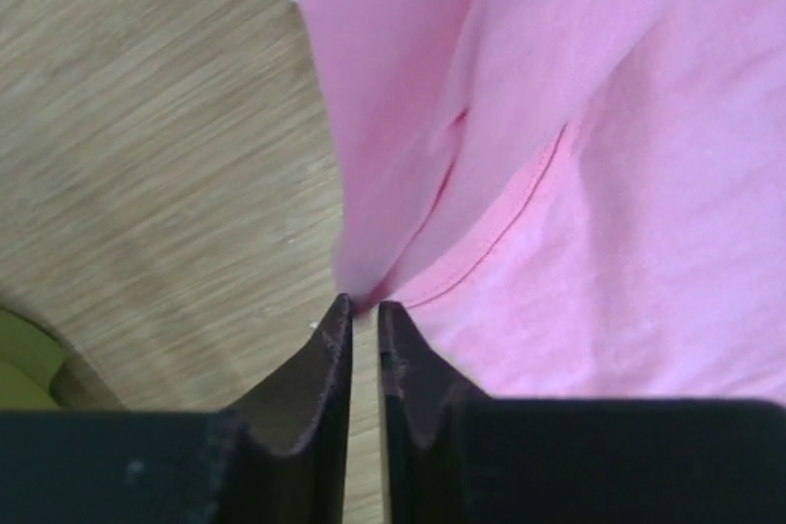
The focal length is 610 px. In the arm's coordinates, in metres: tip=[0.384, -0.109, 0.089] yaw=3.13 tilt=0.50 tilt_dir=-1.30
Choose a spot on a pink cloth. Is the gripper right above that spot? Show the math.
Pink cloth: pixel (601, 67)
Going straight down, the gripper lands at: (399, 212)
Offset right in the picture ≈ 0.061 m
Offset up in the picture ≈ 0.050 m
Picture right, in the arm's axes = (cos(yaw), sin(yaw)) = (cos(3.13), sin(3.13)) = (-1.000, 0.012)
Picture up, in the arm's axes = (-sin(yaw), cos(yaw)) = (-0.012, -1.000)
Move = offset right × picture right + offset up × picture up = 0.061 × (-1.000, 0.012) + 0.050 × (-0.012, -1.000) = (-0.062, -0.049) m
Target = tip + move = (0.384, -0.109) + (-0.062, -0.049) = (0.322, -0.158) m
Distance to move = √((-0.062)² + (-0.049)²) = 0.079 m
Lined up (within 0.02 m)? 0.079 ≥ 0.02, so no
